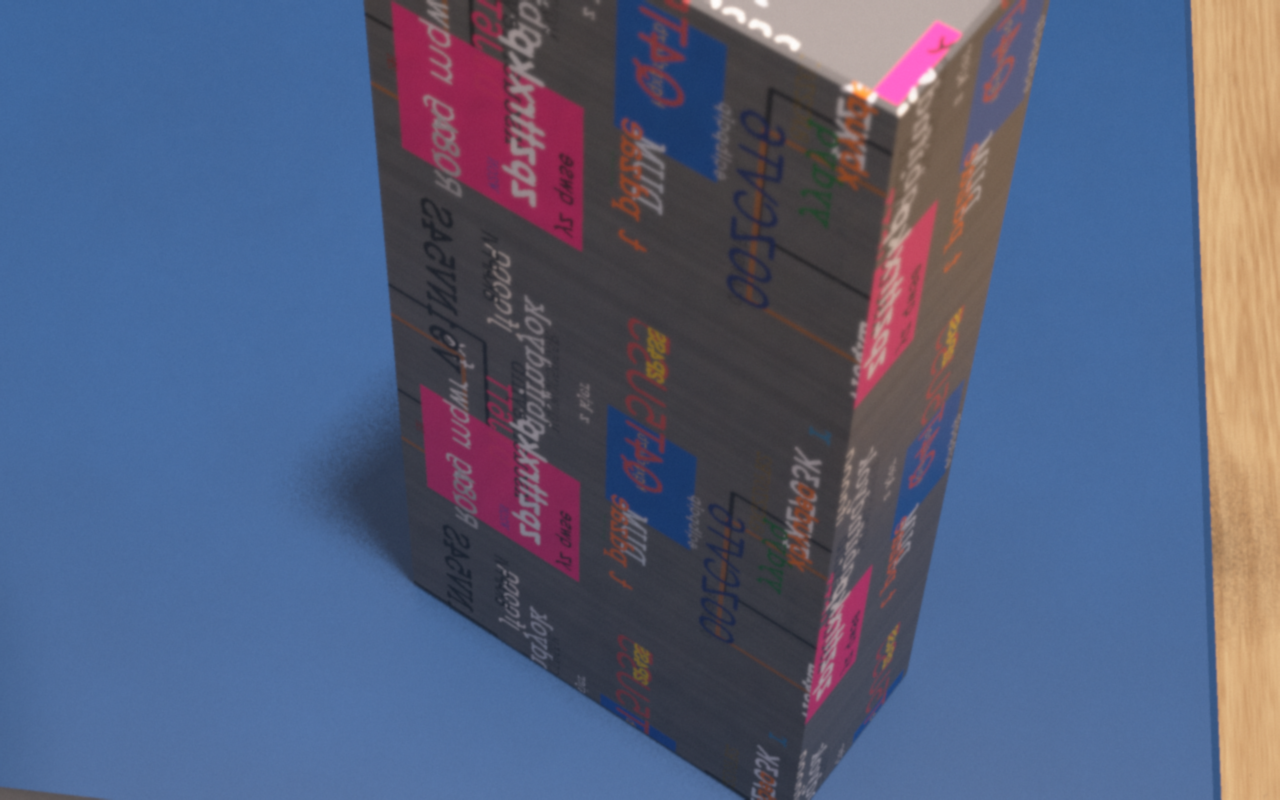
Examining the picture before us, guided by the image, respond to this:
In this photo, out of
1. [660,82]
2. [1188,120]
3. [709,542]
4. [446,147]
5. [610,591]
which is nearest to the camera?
[660,82]

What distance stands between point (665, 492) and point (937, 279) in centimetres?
6.8

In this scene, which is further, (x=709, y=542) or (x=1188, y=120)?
(x=1188, y=120)

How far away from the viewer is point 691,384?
0.393m

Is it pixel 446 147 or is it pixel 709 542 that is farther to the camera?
pixel 709 542

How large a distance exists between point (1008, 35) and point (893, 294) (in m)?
0.039

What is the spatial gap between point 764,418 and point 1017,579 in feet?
0.450

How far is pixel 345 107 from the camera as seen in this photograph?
57.5 centimetres

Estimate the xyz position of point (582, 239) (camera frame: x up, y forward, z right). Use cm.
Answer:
(2.3, 38.4, -0.8)

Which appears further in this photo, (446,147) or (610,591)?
(610,591)

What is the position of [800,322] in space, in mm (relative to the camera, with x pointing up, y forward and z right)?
(11, 364, 22)

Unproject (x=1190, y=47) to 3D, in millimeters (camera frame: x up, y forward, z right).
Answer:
(79, 593, 123)

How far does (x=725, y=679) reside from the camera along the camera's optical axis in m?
0.452

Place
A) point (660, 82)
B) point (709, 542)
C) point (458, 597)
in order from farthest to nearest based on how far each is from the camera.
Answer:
1. point (458, 597)
2. point (709, 542)
3. point (660, 82)

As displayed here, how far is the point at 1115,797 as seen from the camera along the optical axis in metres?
0.482

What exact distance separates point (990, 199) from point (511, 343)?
84mm

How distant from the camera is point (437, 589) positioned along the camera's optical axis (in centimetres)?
50.0

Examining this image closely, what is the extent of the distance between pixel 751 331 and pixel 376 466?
0.537ft

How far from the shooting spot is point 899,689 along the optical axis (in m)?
0.494

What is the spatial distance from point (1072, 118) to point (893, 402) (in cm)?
20.9

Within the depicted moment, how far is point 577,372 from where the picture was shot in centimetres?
41.1

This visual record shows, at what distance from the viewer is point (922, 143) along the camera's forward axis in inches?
13.17

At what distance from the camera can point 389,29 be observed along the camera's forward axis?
377 mm
